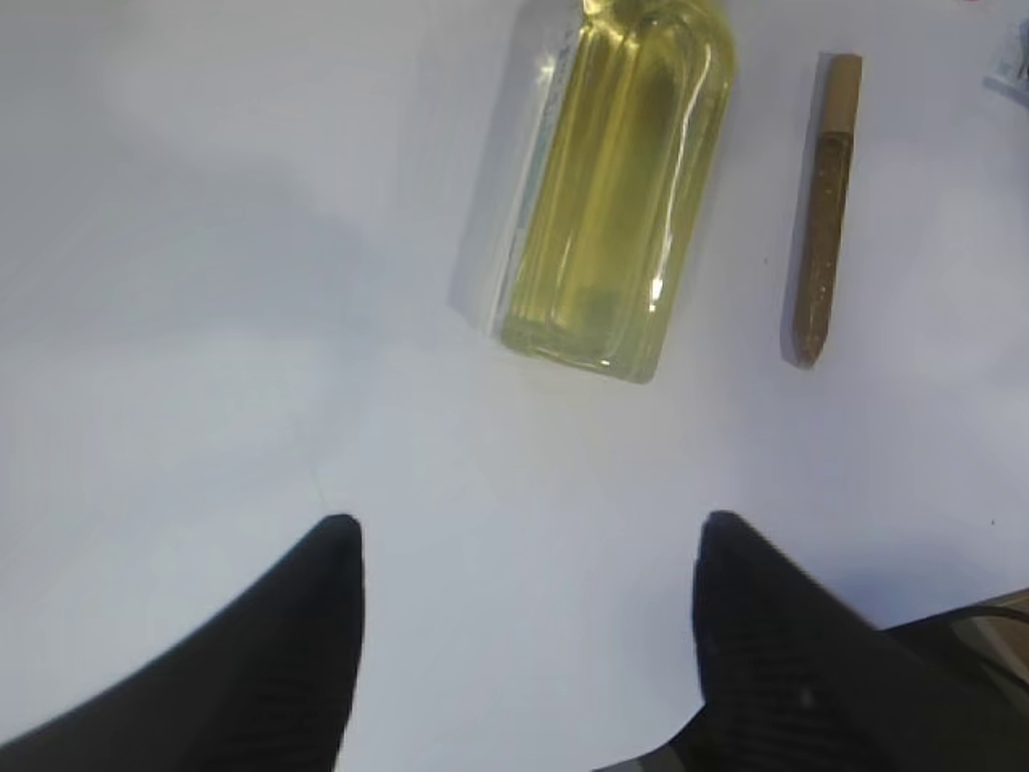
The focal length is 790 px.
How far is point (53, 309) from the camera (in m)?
0.317
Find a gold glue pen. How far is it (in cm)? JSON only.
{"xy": [824, 200], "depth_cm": 33.0}
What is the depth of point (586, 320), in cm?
30.0
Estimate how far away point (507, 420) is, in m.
0.335
